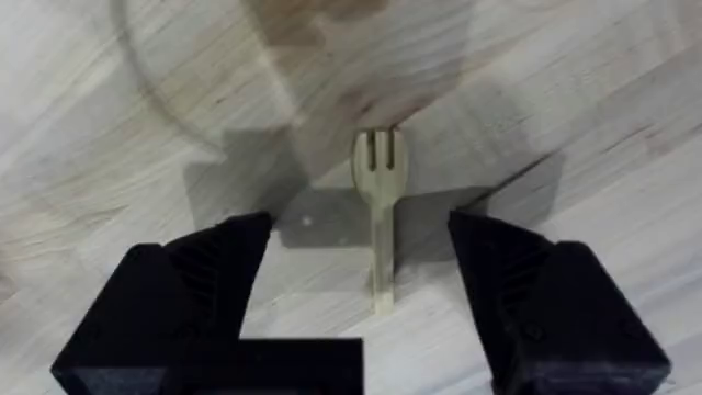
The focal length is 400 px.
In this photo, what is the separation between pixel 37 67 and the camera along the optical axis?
0.548 feet

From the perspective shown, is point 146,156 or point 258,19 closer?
point 258,19

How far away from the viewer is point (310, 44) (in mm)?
167

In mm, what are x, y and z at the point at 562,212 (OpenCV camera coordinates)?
(109, 11, 211)

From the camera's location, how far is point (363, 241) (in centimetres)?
21.6

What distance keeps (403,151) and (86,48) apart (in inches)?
5.53

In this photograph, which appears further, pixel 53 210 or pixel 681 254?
pixel 681 254

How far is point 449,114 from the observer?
0.184 meters

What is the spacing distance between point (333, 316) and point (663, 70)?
0.207 metres

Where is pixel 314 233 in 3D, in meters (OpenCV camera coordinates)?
(-0.022, 0.022, 0.212)

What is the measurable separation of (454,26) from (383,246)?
11.1 cm

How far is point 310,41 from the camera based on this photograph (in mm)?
167

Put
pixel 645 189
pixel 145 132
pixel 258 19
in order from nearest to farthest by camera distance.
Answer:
pixel 258 19, pixel 145 132, pixel 645 189

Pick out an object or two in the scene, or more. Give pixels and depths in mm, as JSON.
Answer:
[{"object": "wooden fork", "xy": [380, 214], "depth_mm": 203}, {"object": "worktop", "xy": [131, 99], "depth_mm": 175}]

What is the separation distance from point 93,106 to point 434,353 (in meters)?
0.234

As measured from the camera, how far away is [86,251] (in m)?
0.211

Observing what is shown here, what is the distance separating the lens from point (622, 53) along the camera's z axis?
6.83 inches

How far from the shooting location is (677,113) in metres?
0.188
